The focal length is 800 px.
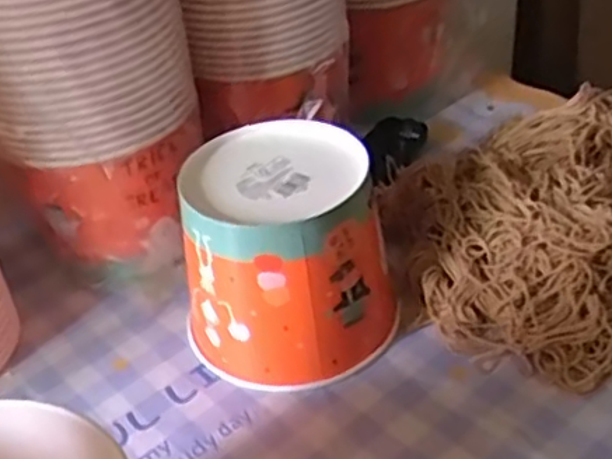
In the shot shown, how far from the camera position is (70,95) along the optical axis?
54.5cm

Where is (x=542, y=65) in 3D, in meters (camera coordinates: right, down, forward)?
(0.380, -0.264, 1.306)

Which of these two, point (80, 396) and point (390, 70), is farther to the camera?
point (390, 70)

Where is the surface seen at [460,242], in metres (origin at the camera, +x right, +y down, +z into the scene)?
(0.115, 0.010, 0.601)

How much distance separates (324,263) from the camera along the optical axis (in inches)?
20.53

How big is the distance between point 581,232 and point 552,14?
0.758 meters

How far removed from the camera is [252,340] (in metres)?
0.552

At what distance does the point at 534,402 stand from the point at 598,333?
63 mm

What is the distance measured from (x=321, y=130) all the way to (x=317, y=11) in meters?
0.126

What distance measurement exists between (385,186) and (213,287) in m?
0.228

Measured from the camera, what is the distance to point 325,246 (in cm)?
51.7

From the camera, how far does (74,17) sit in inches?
20.52

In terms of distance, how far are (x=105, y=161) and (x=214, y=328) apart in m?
0.145

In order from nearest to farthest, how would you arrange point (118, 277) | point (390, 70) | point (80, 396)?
point (80, 396), point (118, 277), point (390, 70)

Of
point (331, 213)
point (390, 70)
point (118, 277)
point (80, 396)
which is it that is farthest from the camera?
point (390, 70)

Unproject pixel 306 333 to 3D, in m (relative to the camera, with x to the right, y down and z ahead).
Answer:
(0.000, 0.071, 0.544)

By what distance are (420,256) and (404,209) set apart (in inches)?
2.76

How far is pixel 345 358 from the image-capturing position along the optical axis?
565 millimetres

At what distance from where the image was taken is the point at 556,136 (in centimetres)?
67.8

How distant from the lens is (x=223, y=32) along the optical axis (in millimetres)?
627

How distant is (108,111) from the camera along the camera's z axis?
1.852 ft

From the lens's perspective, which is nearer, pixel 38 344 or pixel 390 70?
pixel 38 344

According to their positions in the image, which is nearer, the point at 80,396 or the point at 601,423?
the point at 601,423
